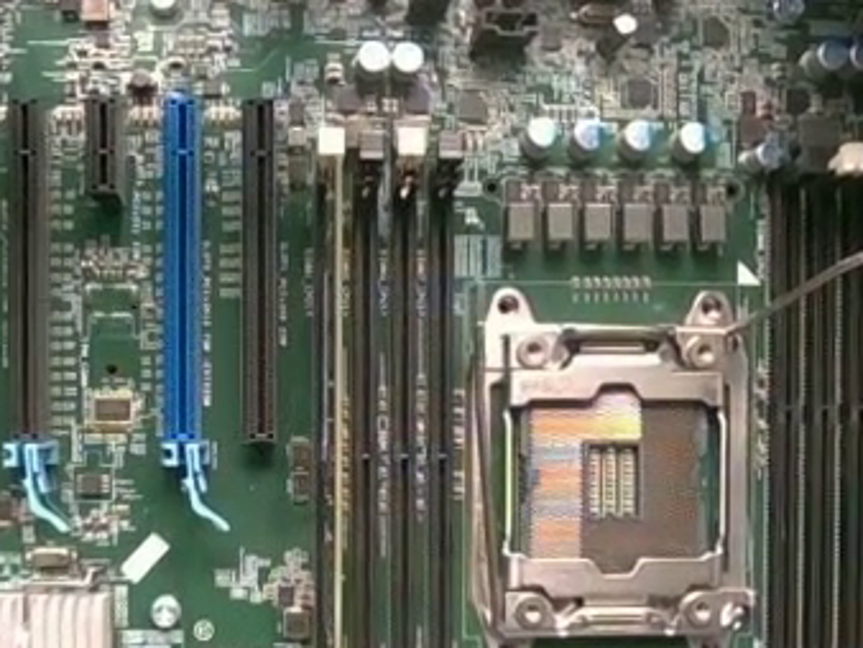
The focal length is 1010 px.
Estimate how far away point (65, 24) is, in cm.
26.9
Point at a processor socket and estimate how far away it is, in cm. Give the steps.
Pixel: (608, 427)
Edge pixels: (608, 326), (611, 635)
Size in the image = sqrt((611 - 608)^2 + (635 - 326)^2) = 309 px
Real size: about 8.3 cm
Depth = focal length * real size / size in the image = 1010 * 8.3 / 309 = 27.1 cm
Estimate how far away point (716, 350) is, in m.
0.270
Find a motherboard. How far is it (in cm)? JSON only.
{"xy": [353, 381], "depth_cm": 27.0}
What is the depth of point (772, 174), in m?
0.272
